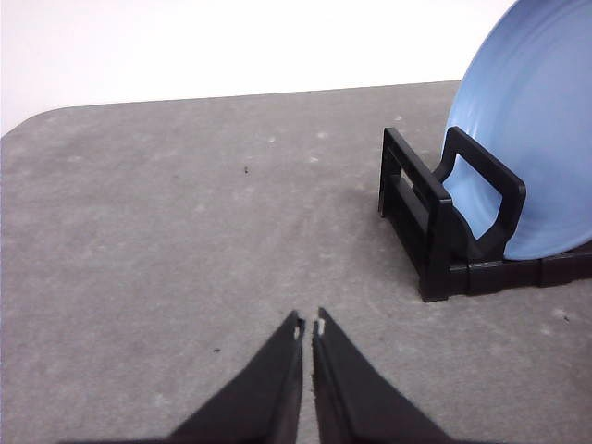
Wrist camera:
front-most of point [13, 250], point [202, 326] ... Point [202, 326]
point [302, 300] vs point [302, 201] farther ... Point [302, 201]
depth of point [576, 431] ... 21 cm
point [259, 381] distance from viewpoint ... 8 cm
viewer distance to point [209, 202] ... 41 cm
